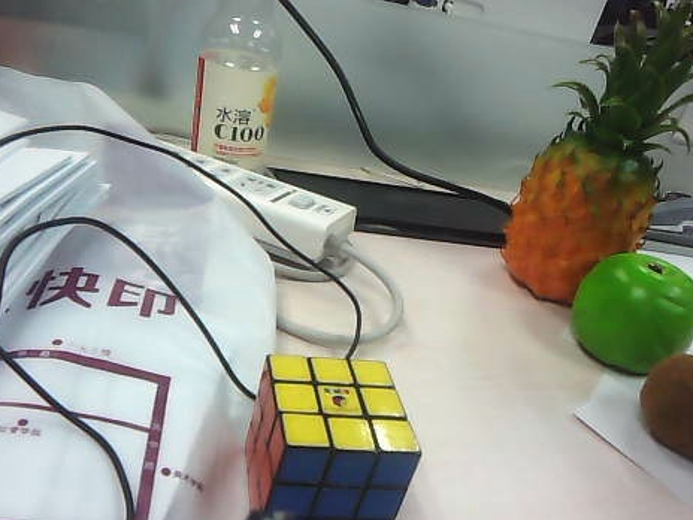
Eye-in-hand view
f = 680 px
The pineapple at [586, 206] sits 0.484 m from the camera.
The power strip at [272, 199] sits 0.476 m from the camera.
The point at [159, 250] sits 0.397 m from the camera.
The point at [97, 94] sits 0.457 m from the camera.
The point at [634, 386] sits 0.450 m from the camera.
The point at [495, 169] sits 0.748 m from the camera.
